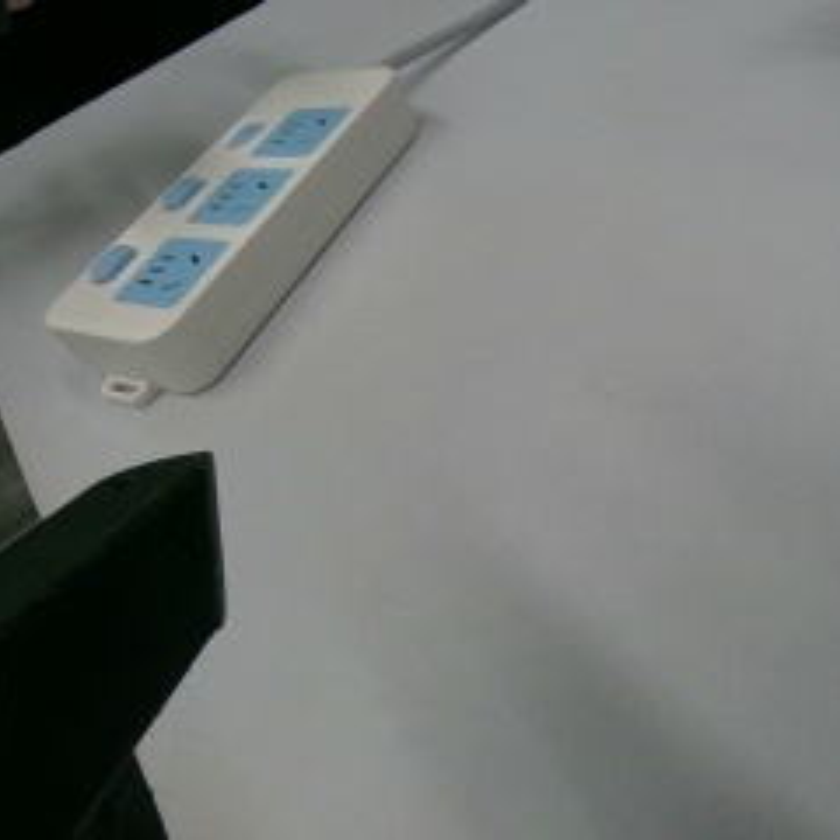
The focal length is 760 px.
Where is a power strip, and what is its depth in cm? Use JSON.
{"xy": [159, 313], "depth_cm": 25.2}
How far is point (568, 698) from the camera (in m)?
0.16
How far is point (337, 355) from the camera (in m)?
0.26
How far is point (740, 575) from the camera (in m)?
0.17
